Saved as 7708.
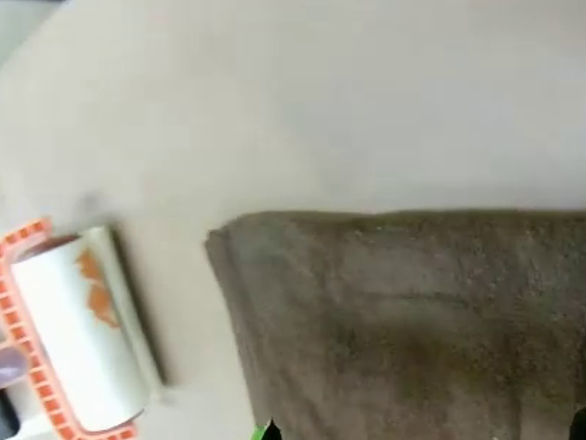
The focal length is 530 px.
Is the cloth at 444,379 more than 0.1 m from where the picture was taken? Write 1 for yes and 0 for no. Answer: 1
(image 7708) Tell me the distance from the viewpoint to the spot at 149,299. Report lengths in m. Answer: around 0.290 m
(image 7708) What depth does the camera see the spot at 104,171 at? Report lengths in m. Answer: around 0.287 m
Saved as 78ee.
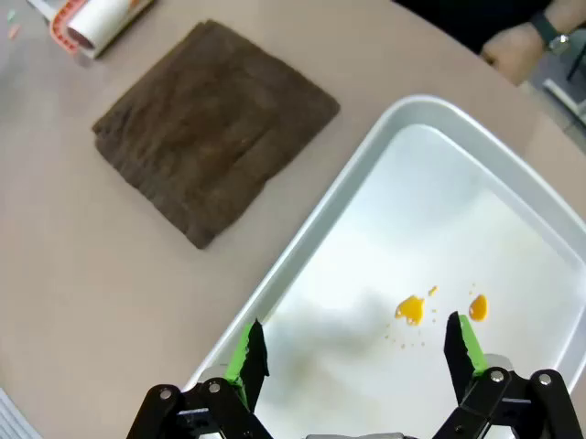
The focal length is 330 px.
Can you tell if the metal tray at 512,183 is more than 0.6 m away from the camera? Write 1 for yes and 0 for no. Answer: 0
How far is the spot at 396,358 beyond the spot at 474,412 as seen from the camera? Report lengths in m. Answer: around 0.167 m
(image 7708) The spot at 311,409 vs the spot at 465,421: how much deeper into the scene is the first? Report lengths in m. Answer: around 0.047 m
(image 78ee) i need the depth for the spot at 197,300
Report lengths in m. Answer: around 0.246 m
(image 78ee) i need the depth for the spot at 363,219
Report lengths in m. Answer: around 0.252 m
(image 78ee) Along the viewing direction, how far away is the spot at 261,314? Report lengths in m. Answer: around 0.235 m
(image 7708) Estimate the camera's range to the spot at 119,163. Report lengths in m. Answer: around 0.276 m
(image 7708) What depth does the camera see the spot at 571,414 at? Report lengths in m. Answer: around 0.144 m
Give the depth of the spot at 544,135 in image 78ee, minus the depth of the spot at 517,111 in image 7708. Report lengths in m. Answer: 0.124 m
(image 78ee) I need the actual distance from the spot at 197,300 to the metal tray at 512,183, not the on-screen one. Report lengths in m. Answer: around 0.285 m
